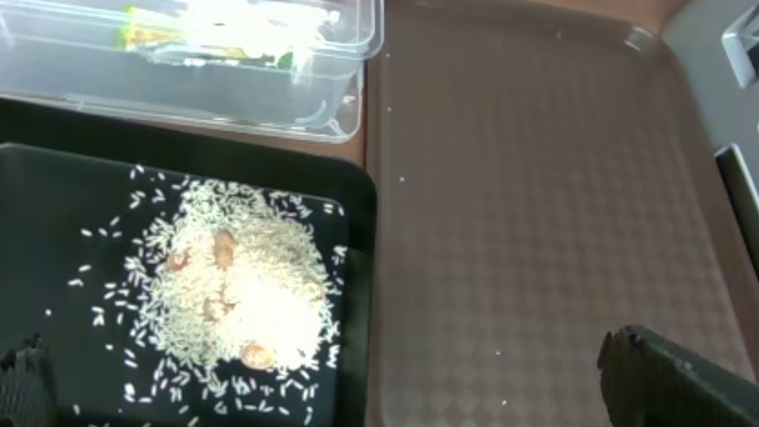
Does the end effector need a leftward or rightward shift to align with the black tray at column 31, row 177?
left
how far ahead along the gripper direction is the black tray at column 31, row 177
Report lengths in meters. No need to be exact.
0.27 m
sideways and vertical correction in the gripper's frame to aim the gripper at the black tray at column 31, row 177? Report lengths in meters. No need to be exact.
left by 0.19 m, down by 0.11 m
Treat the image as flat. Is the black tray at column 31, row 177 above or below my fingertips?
above
